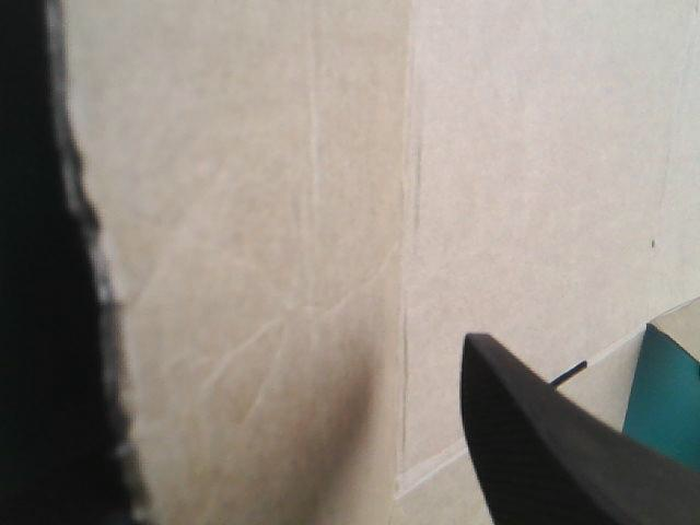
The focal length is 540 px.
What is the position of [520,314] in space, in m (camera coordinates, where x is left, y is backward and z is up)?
(-0.064, -0.199, -0.029)

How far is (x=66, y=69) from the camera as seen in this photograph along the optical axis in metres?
0.091

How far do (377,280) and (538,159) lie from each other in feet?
0.244

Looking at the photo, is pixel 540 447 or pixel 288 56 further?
pixel 288 56

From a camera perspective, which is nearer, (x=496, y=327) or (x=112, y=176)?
(x=112, y=176)

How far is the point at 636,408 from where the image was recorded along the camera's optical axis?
285 mm

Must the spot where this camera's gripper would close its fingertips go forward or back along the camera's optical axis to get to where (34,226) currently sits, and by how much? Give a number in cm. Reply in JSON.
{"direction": "back", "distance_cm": 2.6}

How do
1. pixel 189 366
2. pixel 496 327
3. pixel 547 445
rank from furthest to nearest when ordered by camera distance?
pixel 496 327 → pixel 189 366 → pixel 547 445

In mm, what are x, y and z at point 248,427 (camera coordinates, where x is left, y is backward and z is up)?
(22, -122, -43)

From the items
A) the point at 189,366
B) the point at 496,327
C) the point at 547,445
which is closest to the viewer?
the point at 547,445

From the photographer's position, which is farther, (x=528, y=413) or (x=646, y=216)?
(x=646, y=216)

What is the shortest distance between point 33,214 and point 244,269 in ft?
0.139

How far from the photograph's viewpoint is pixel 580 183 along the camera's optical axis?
0.201m

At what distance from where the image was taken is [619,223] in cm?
22.8

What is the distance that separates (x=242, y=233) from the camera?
0.388 ft

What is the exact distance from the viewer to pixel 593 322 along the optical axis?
0.237 metres

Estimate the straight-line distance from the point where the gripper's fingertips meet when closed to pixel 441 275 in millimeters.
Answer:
56

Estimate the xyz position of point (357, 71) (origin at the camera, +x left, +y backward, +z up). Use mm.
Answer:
(-3, -127, 38)

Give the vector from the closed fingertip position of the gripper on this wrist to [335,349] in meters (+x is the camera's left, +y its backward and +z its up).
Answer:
(0.004, -0.024, 0.001)

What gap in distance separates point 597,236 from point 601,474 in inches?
6.71

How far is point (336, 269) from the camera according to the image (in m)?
0.138

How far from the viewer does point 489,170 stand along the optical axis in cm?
16.6

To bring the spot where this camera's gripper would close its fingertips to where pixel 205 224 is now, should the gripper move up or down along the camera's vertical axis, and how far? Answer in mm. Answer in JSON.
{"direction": "up", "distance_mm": 34}

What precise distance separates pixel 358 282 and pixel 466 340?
1.56 inches

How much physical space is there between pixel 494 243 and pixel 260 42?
10.4 centimetres

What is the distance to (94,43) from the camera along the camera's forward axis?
0.093m

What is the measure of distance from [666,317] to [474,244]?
0.549 ft
